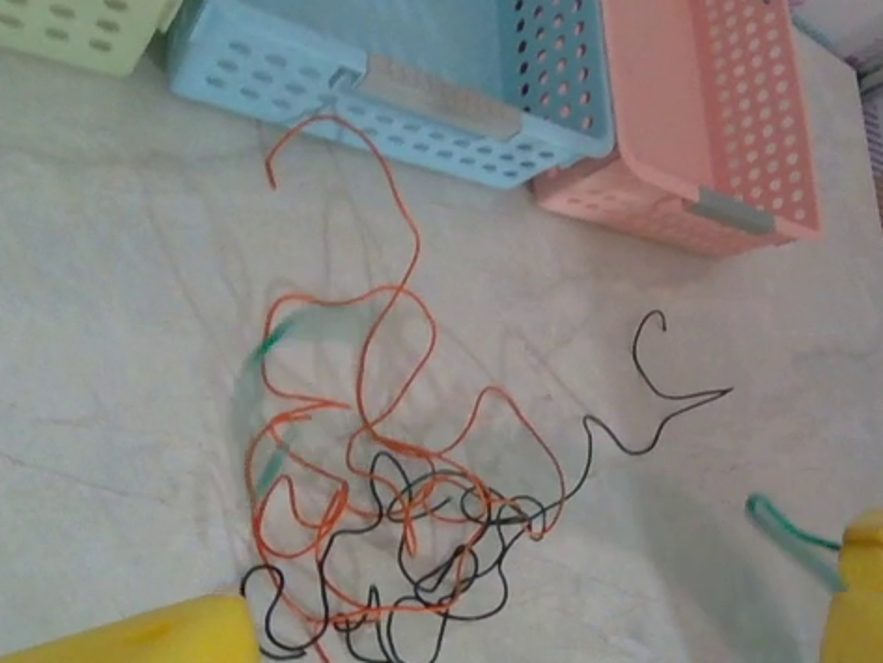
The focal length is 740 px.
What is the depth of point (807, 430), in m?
0.596
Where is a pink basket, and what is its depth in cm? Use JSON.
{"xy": [674, 157], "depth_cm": 55.2}
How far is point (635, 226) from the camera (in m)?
0.485
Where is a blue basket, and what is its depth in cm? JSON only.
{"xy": [437, 25], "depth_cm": 42.9}
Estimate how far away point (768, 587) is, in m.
0.519
